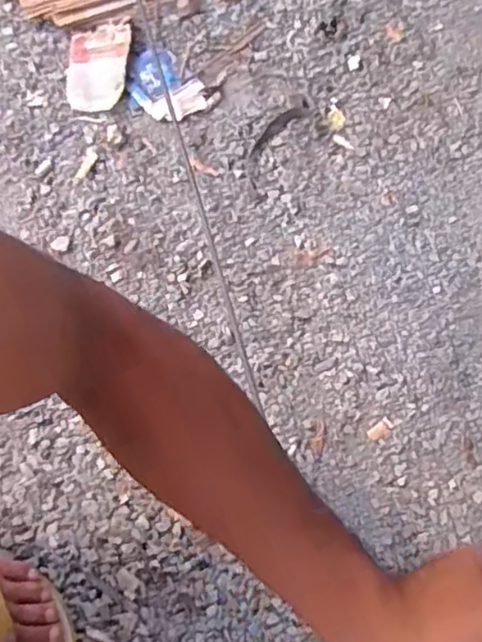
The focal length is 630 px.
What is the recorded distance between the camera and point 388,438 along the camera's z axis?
0.61 m

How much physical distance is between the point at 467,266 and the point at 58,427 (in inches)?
18.05

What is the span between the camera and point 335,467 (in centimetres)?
60.2

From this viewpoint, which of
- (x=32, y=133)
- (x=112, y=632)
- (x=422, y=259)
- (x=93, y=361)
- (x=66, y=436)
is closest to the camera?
(x=93, y=361)

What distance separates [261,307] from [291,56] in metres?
0.35

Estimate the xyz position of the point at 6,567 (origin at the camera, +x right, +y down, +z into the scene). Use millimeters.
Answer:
(-202, 212, 552)

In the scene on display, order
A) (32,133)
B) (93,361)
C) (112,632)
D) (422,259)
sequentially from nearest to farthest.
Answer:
(93,361) → (112,632) → (422,259) → (32,133)

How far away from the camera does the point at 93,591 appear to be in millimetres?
565

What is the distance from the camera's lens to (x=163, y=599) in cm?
56.4

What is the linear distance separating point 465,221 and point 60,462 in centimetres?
50.0

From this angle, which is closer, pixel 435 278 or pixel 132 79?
pixel 435 278

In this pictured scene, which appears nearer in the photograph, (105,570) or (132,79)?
(105,570)

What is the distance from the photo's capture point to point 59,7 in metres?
0.82

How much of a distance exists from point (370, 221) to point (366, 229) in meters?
0.01

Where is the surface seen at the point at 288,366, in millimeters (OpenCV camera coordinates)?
(49, 46, 639)

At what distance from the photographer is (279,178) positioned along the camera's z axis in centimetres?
72.5

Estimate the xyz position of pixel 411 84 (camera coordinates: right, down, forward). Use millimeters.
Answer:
(212, -294, 771)

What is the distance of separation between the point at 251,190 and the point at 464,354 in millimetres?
294

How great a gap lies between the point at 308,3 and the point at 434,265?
40.2cm

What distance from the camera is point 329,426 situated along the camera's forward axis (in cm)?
61.7

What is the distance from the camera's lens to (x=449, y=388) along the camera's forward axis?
627mm

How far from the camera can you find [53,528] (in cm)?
58.4
